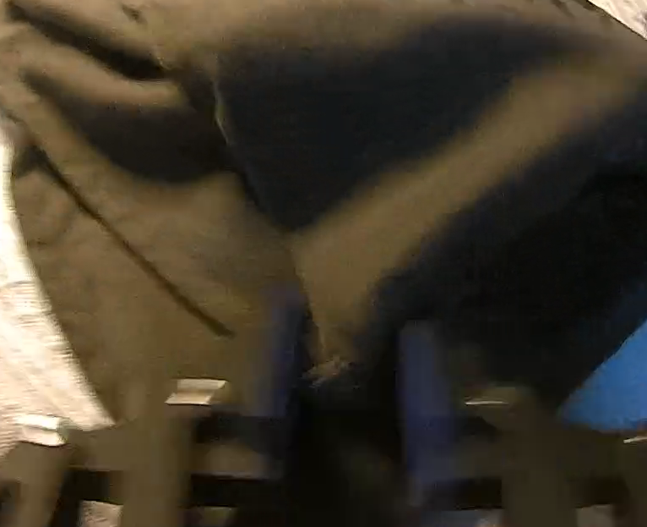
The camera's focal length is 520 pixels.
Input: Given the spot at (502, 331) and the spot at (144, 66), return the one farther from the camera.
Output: spot at (144, 66)
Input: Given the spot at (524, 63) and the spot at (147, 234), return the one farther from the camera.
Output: spot at (147, 234)
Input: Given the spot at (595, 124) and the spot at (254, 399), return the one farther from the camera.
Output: spot at (595, 124)
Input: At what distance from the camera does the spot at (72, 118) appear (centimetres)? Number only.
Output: 16.4
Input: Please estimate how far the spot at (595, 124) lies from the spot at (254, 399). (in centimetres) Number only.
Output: 9.6
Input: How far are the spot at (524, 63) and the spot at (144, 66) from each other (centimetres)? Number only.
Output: 12.2
